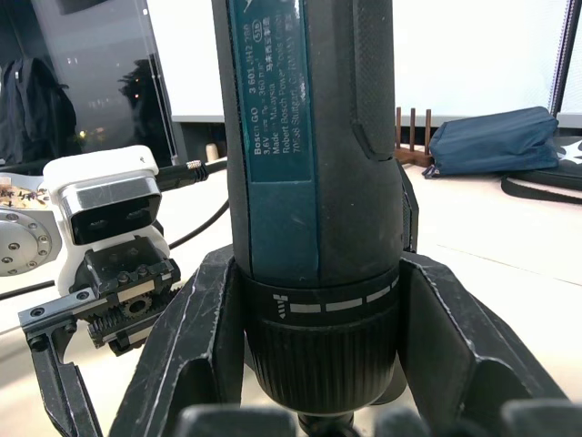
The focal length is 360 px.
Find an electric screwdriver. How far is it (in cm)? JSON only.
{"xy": [306, 66], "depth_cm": 6.2}
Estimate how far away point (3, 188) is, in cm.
23.4
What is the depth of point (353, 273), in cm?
6.8
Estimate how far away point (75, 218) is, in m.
0.149
